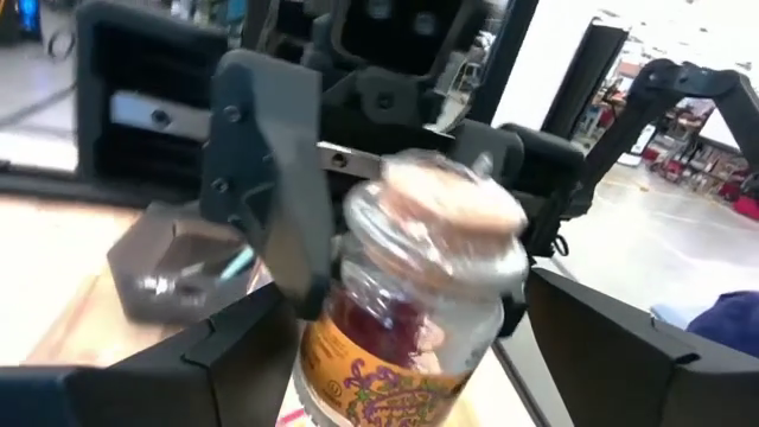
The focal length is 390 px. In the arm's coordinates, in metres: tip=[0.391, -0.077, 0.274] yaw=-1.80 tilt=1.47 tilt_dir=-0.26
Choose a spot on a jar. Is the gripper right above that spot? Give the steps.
Jar: at (409, 297)
Where the gripper would land: below the picture
Error right in the picture ≈ -0.009 m
Error up in the picture ≈ -0.027 m, after correcting for the viewing angle (in raw pixels, the point is above the landing spot)
Picture right, in the arm's axes = (cos(yaw), sin(yaw)) = (cos(-1.80), sin(-1.80)) = (-0.227, -0.974)
Picture up, in the arm's axes = (-sin(yaw), cos(yaw)) = (0.974, -0.227)
Move = error right × picture right + error up × picture up = -0.009 × (-0.227, -0.974) + (-0.027) × (0.974, -0.227) = (-0.024, 0.015) m
Target = tip + move = (0.391, -0.077) + (-0.024, 0.015) = (0.367, -0.062) m
Length of the move = √((-0.024)² + 0.015²) = 0.028 m
Lined up (within 0.02 m)? 0.028 ≥ 0.02, so no
